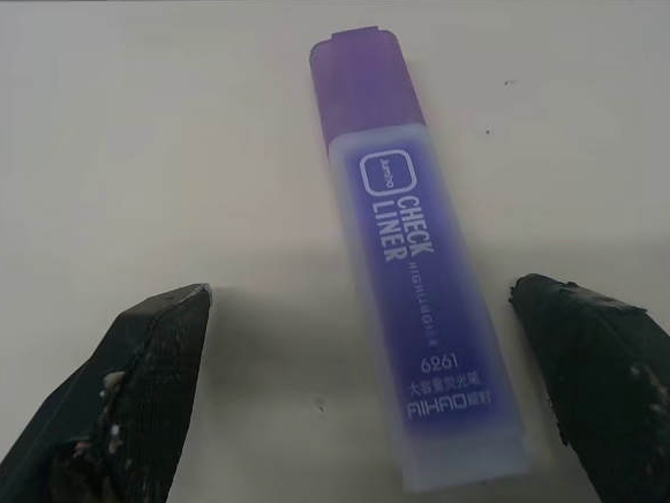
Distance (the surface at [353, 31], the surface at [401, 427]) (cm):
10
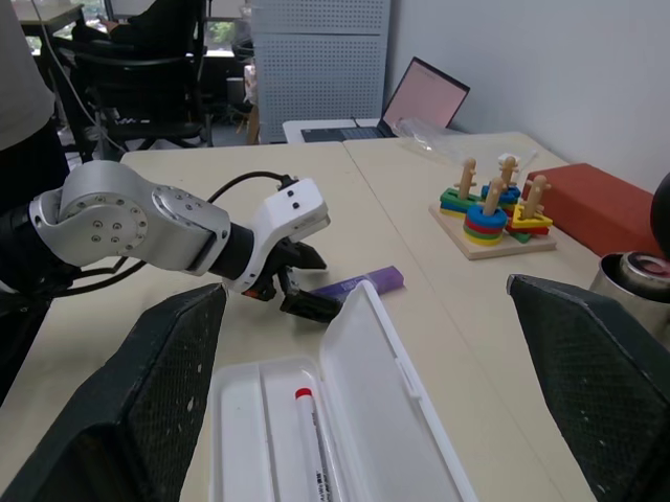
Distance (the surface at [95, 387], the surface at [136, 299]) (cm):
39
